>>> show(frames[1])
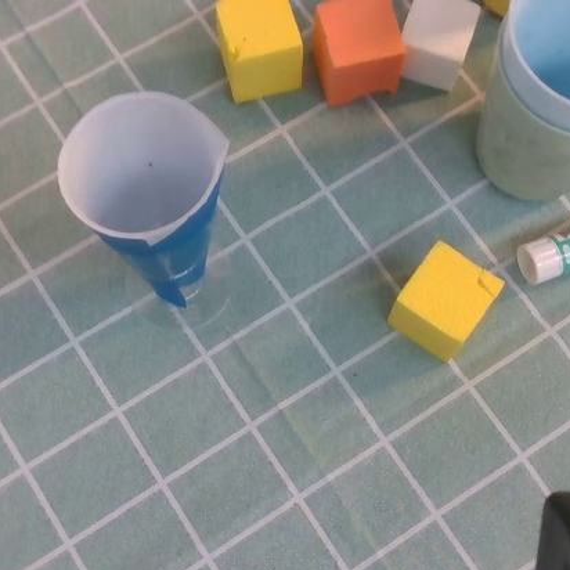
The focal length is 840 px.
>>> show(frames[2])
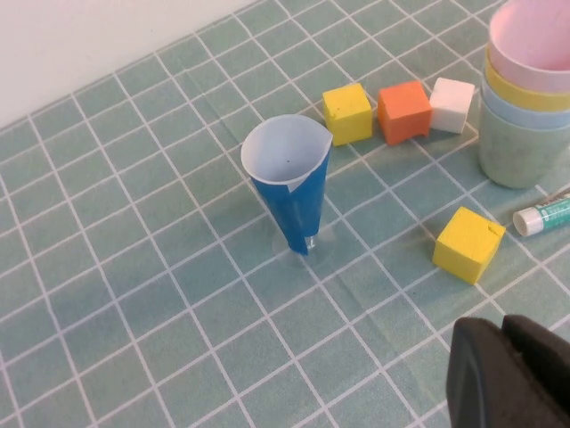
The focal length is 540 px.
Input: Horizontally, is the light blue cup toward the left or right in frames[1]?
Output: Left
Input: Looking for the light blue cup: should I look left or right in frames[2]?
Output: Right
